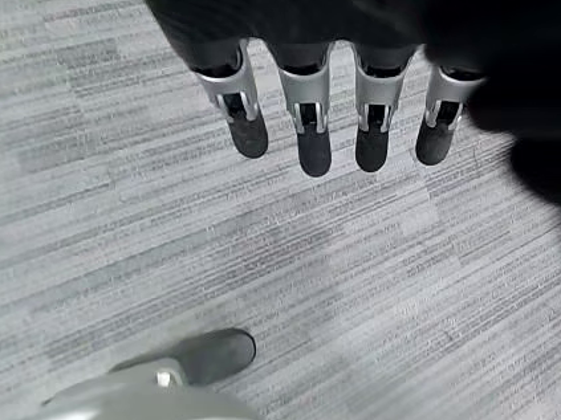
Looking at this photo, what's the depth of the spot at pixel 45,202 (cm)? 55 cm
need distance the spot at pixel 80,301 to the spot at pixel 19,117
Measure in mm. 230 mm
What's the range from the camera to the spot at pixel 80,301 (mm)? 541 mm
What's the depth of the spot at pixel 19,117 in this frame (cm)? 54 cm
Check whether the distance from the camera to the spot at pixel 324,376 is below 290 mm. no
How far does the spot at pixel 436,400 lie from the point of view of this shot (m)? 0.60 m
